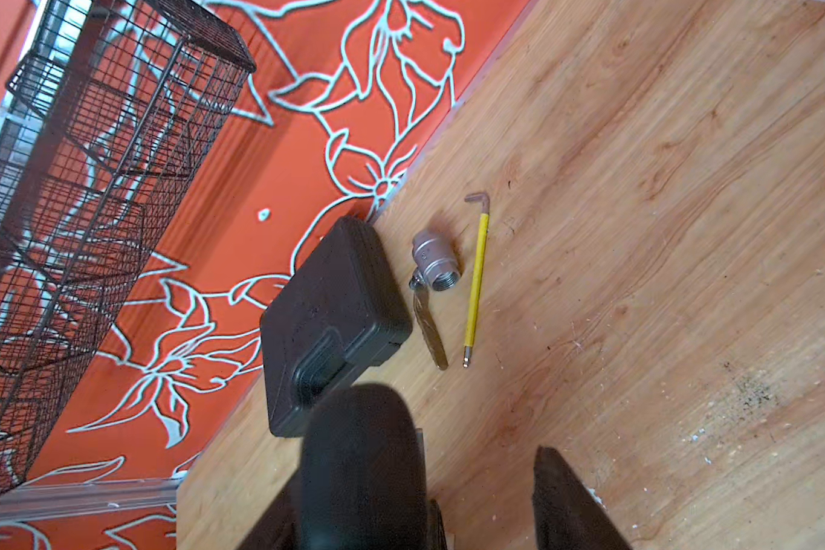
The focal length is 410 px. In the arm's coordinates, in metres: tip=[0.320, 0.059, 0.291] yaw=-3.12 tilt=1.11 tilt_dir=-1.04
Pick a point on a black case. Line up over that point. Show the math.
Black case: pixel (335, 323)
Spot straight below the gripper: (723, 454)
Gap right in the picture: about -0.364 m
Gap up in the picture: about 0.131 m
Picture right, in the arm's axes = (cos(yaw), sin(yaw)) = (cos(-3.12), sin(-3.12)) = (-1.000, -0.022)
Picture up, in the arm's axes = (-sin(yaw), cos(yaw)) = (0.022, -1.000)
Move = gap right * picture right + gap up * picture up = -0.364 * (-1.000, -0.022) + 0.131 * (0.022, -1.000) = (0.367, -0.123) m
New position = tip + move = (0.320, 0.059) + (0.367, -0.123) = (0.687, -0.064) m
Length of the move = sqrt(0.367^2 + (-0.123)^2) = 0.387 m
Lined up to begin with (within 0.02 m)? 0.387 >= 0.02, so no
